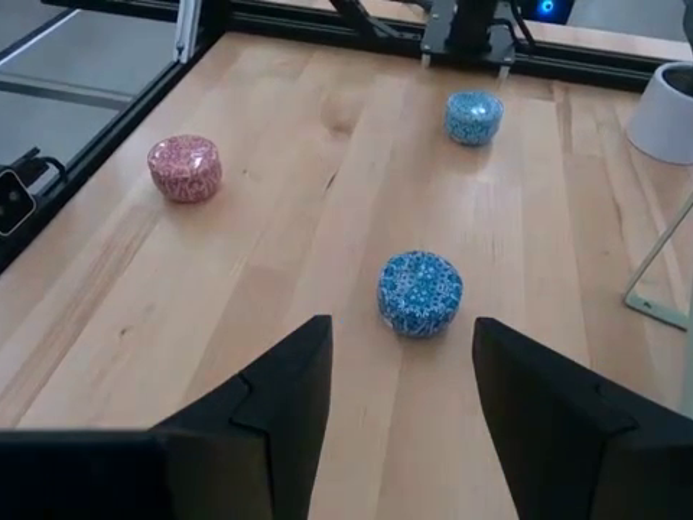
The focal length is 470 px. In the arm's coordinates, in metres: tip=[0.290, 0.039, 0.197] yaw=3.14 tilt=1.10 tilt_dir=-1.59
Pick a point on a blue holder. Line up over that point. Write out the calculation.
Blue holder: at (420, 293)
Going straight down, the gripper lands: below the picture
Error right in the picture ≈ 0.037 m
Error up in the picture ≈ 0.148 m
Picture right, in the arm's axes = (cos(yaw), sin(yaw)) = (cos(3.14), sin(3.14)) = (-1.000, 0.002)
Picture up, in the arm's axes = (-sin(yaw), cos(yaw)) = (-0.002, -1.000)
Move = error right × picture right + error up × picture up = 0.037 × (-1.000, 0.002) + 0.148 × (-0.002, -1.000) = (-0.037, -0.148) m
Goal = tip + move = (0.290, 0.039) + (-0.037, -0.148) = (0.253, -0.109) m
Length of the move = √((-0.037)² + (-0.148)²) = 0.153 m
Lined up to begin with (within 0.02 m)? 0.153 ≥ 0.02, so no
